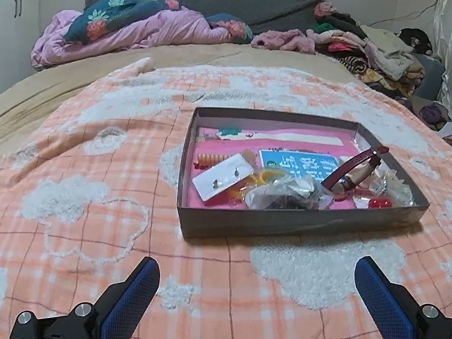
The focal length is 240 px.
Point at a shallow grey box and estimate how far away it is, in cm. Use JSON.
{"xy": [295, 221], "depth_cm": 22.4}
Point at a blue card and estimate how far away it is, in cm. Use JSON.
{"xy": [297, 164], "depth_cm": 33.3}
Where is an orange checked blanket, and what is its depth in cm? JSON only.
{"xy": [99, 227], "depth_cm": 20.6}
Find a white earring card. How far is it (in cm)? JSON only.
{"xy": [223, 179], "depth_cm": 25.5}
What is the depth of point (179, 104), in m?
0.443
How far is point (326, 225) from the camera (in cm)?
23.9
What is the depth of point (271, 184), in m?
0.233
